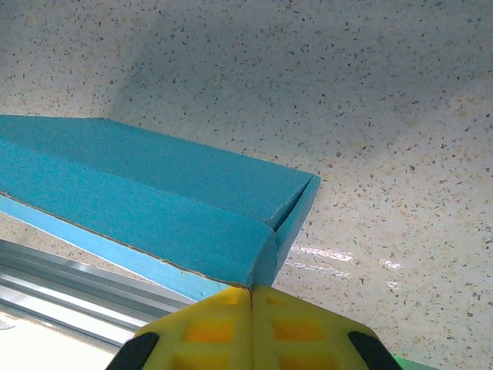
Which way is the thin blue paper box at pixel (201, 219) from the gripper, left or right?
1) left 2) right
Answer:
1) left
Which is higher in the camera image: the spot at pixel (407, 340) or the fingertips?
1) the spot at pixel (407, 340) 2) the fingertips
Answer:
2) the fingertips
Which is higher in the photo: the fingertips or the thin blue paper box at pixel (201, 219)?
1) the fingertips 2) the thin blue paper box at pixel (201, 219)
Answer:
2) the thin blue paper box at pixel (201, 219)
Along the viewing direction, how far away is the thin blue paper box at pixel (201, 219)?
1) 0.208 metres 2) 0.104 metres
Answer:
2) 0.104 metres
